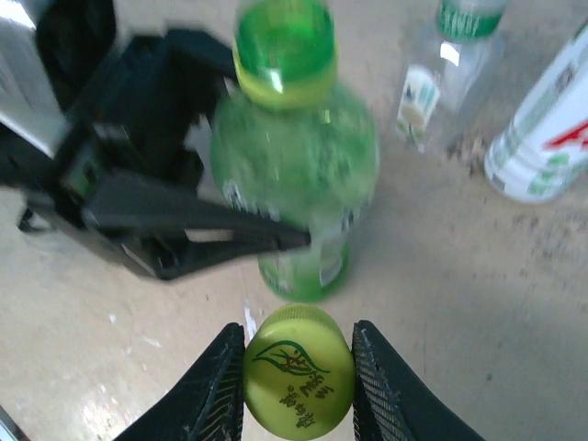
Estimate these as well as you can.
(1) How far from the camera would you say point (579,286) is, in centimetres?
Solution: ~27.2 centimetres.
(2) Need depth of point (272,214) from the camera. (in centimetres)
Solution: ~13.4 centimetres.
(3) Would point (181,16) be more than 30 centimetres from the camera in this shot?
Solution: Yes.
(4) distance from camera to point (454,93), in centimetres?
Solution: ~25.7 centimetres.
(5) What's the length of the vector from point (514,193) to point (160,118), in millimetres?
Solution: ~275 millimetres.
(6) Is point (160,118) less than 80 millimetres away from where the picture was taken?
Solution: No.
